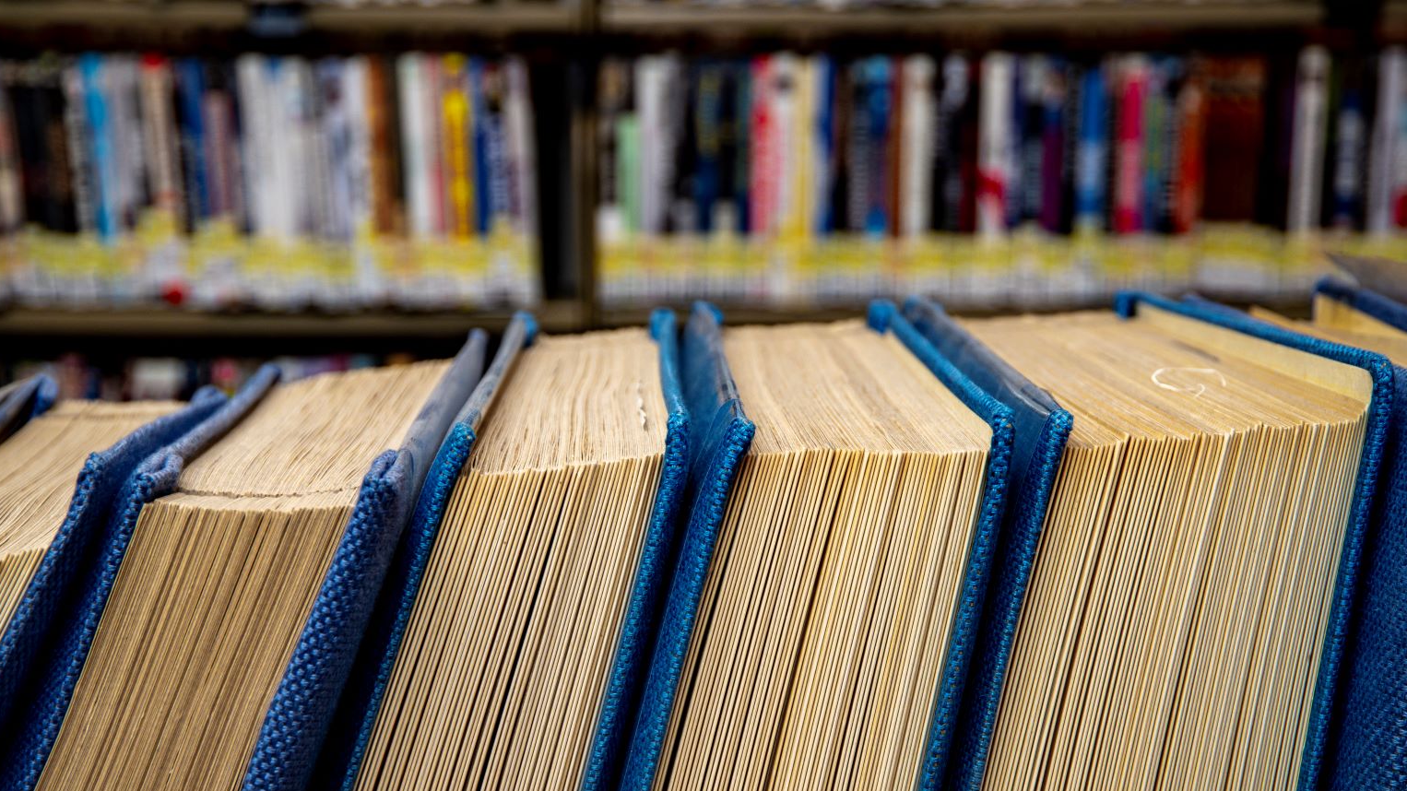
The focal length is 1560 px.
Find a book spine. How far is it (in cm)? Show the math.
Pixel: (1308, 141)
Endpoints: (1302, 233), (1315, 45)
Size in the image = sqrt((1315 - 1302)**2 + (233 - 45)**2) = 188 px
Actual size ~ 21.3 cm
Depth = focal length * actual size / size in the image = 1560 * 21.3 / 188 = 176.7 cm
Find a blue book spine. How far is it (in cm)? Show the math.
Pixel: (100, 144)
Endpoints: (91, 53), (109, 242)
Size in the image = sqrt((109 - 91)**2 + (242 - 53)**2) = 190 px
Actual size ~ 21.4 cm
Depth = focal length * actual size / size in the image = 1560 * 21.4 / 190 = 175.7 cm
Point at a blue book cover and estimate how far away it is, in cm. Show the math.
Pixel: (192, 135)
Endpoints: (187, 59), (198, 223)
Size in the image = sqrt((198 - 187)**2 + (223 - 59)**2) = 164 px
Actual size ~ 18.4 cm
Depth = focal length * actual size / size in the image = 1560 * 18.4 / 164 = 175.0 cm
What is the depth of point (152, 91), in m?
1.740
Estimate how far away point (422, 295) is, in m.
1.796
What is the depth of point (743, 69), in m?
1.735
